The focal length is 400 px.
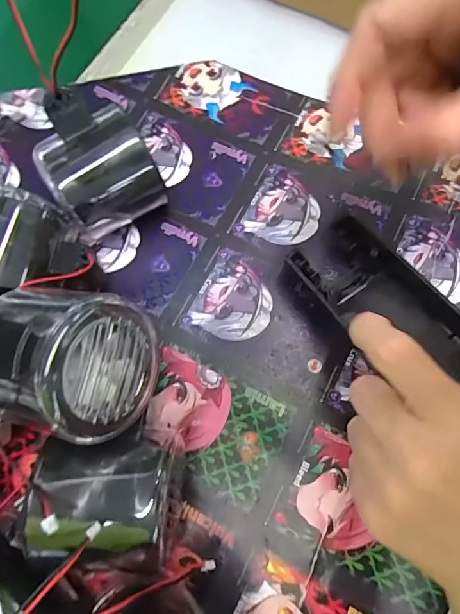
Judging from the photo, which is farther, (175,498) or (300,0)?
(300,0)

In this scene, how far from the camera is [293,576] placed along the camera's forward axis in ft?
0.61

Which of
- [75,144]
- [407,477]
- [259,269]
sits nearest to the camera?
[407,477]

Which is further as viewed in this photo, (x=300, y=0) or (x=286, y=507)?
(x=300, y=0)

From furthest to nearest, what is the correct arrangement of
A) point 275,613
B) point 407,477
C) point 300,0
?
point 300,0
point 275,613
point 407,477

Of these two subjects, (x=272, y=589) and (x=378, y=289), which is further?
(x=378, y=289)

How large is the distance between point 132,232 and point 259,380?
0.12 meters

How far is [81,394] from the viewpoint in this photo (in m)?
0.15

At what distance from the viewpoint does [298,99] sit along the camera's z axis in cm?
27.2

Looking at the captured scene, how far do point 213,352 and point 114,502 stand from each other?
0.292 feet

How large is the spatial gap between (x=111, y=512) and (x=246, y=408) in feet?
0.27

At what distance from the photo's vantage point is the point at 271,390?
0.703 ft

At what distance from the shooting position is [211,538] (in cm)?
19.5

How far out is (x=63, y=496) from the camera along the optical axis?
0.519ft

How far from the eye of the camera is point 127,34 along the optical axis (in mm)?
311

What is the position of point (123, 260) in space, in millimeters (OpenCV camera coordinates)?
(-65, -28, 244)

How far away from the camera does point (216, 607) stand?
18.4cm

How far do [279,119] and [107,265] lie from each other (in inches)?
5.85

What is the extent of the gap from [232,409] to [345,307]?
0.08 m

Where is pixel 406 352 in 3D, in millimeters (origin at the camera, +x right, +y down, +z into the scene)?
(64, 16, 144)

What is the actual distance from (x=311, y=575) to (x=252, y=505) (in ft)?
0.13

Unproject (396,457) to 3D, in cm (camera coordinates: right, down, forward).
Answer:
(6.3, 5.7, 15.1)

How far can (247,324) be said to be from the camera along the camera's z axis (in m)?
0.23
